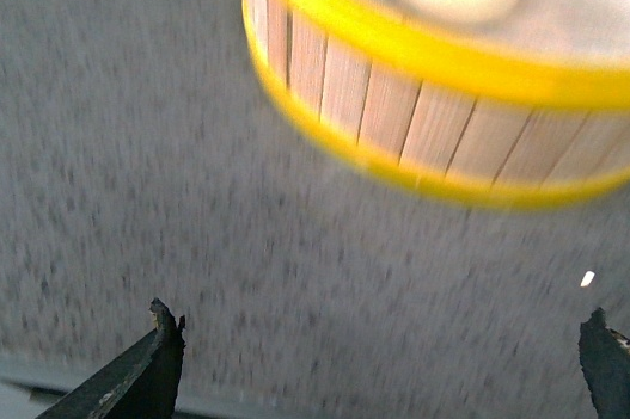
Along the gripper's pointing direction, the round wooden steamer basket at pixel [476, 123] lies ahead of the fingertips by 0.077m.
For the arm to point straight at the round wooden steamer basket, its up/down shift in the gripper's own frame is 0.023m up.
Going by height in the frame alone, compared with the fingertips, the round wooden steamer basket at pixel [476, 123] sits higher.
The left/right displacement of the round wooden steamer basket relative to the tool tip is 0.038m right.
